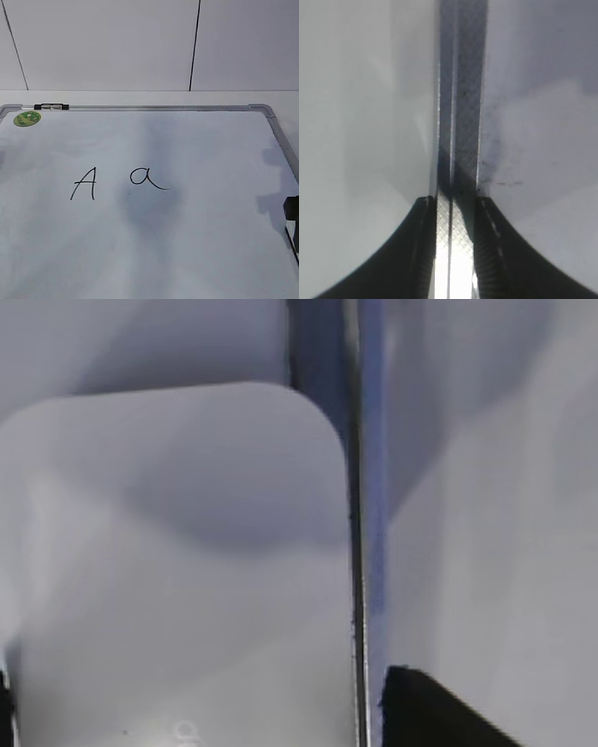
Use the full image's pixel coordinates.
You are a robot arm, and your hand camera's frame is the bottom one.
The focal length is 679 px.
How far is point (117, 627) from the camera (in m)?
0.12
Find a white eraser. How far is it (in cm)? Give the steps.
Position in the image: (178, 637)
Opposite edges: (6, 670), (351, 652)
Size in the image = √((351 − 6)² + (670 − 652)²) = 345 px
Actual size ≈ 6.3 cm
Depth = focal length × actual size / size in the image = 679 × 6.3 / 345 = 12.4 cm
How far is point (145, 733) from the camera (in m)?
0.13
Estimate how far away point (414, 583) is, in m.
0.16
